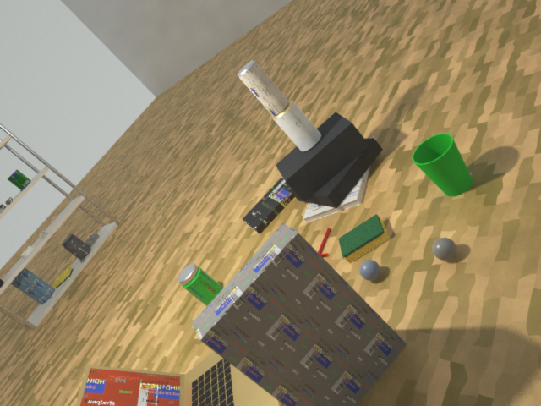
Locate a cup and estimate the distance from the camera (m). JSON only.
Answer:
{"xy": [445, 166], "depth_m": 0.858}

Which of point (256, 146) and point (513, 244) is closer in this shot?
point (513, 244)

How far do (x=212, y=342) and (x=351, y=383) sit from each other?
0.800 feet

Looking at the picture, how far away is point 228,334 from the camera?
620 mm

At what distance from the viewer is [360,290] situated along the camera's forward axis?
35.61 inches

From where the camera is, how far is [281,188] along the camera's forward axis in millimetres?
1423

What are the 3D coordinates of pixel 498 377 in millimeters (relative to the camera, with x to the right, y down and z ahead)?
(299, 229, 612)

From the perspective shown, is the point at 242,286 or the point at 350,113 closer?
the point at 242,286

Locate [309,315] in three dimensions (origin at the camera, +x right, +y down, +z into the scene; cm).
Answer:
(5.6, 16.0, 66.3)

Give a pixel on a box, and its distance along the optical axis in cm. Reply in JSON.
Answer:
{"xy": [298, 327], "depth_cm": 66.0}

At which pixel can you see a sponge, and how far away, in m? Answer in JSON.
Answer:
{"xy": [363, 238], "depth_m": 0.967}

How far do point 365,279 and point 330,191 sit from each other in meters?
0.294

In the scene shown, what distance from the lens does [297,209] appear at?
1.306 metres

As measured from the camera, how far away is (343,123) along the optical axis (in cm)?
114.5

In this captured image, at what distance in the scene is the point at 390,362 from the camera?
2.418 feet

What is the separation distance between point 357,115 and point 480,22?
0.432 meters

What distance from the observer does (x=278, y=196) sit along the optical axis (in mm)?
1394

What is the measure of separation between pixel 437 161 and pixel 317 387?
0.450m

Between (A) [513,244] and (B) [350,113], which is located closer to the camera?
(A) [513,244]

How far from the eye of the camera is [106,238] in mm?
2556
